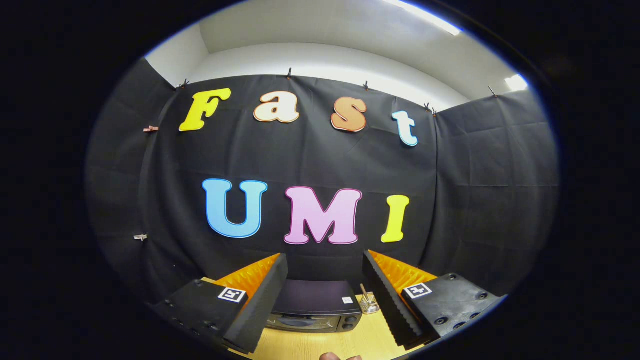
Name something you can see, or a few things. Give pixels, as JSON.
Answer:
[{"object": "small metal wire rack", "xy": [369, 302]}, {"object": "dark toaster oven", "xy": [315, 310]}, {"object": "wooden table", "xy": [320, 342]}]

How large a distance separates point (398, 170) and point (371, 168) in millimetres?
195

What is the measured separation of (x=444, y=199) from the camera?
907 mm

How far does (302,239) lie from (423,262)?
2.920 feet

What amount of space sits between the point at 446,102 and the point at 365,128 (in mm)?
1520

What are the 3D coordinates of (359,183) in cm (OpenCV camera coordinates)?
(18.2, -1.7, 84.8)

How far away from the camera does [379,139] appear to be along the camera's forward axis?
3.093ft

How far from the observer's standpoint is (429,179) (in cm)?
99.5

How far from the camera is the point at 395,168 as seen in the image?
929mm

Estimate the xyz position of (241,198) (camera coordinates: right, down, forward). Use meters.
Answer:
(-0.387, 0.062, 0.696)

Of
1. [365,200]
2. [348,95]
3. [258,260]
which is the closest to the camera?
[258,260]

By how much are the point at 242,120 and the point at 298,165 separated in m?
0.444

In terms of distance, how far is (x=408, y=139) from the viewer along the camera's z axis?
3.307 feet

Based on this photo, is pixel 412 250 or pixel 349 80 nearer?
pixel 412 250

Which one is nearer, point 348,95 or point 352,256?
point 352,256

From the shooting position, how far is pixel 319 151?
828 millimetres

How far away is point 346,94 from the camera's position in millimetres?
973

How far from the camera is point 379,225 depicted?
83.3 cm
